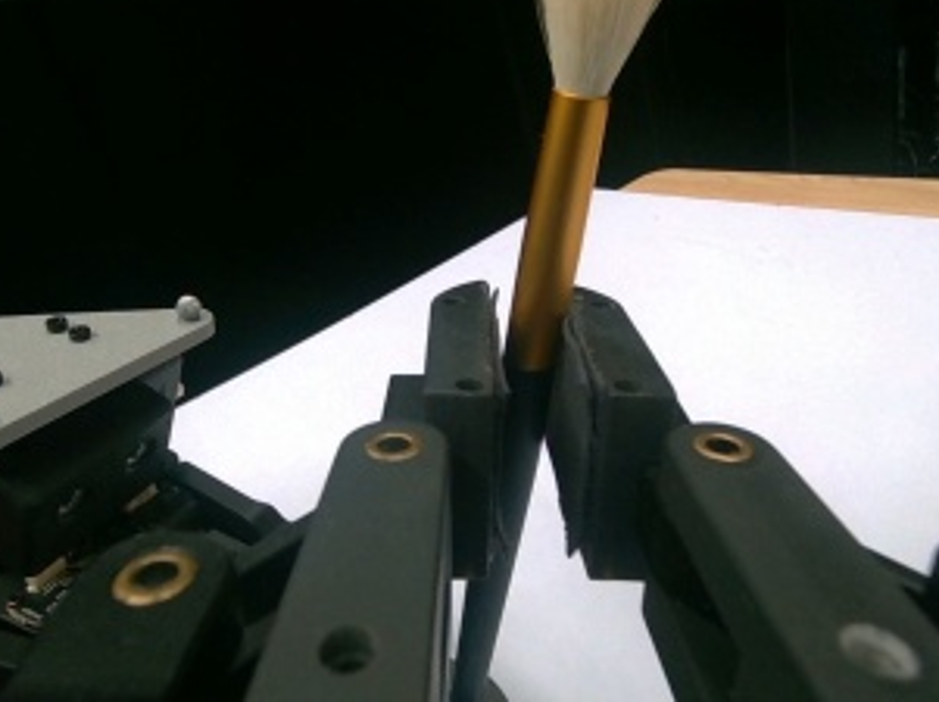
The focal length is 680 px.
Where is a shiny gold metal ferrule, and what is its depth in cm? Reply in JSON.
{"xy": [575, 117], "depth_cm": 8.4}
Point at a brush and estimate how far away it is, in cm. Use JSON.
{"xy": [584, 45], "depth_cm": 8.0}
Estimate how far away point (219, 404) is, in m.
0.450
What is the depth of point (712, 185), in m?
0.573
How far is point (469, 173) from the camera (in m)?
1.308
